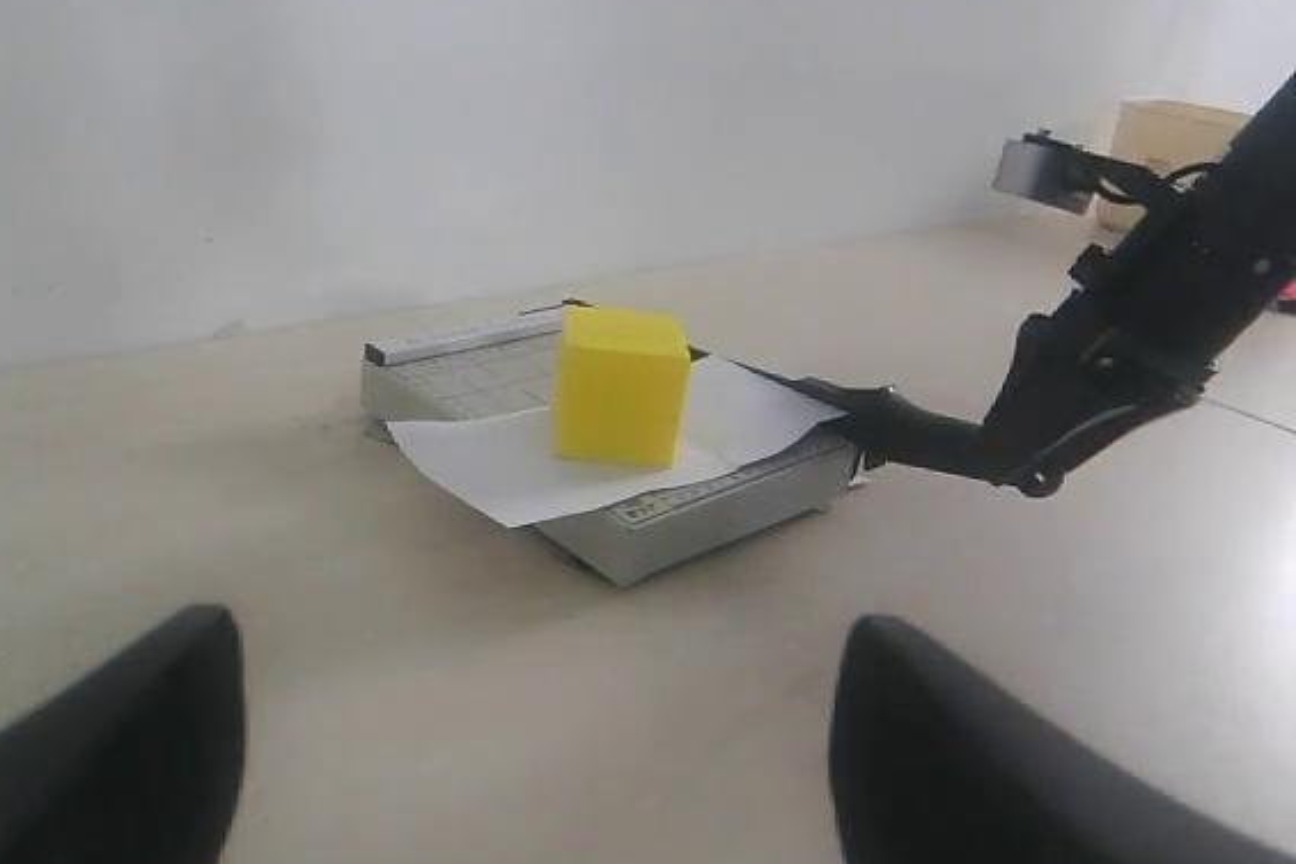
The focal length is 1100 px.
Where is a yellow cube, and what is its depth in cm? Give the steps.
Pixel: (625, 388)
Endpoints: (614, 465), (628, 310)
Size in the image = √((628 − 614)² + (465 − 310)²) = 156 px
Real size ≈ 8.2 cm
Depth = focal length × real size ÷ size in the image = 1100 × 8.2 ÷ 156 = 57.8 cm
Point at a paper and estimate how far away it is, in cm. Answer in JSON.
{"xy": [496, 450], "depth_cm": 55.2}
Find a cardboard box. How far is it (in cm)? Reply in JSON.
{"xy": [1168, 131], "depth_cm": 129.9}
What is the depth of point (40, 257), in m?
0.644
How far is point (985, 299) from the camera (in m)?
0.989
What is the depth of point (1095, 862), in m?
0.072
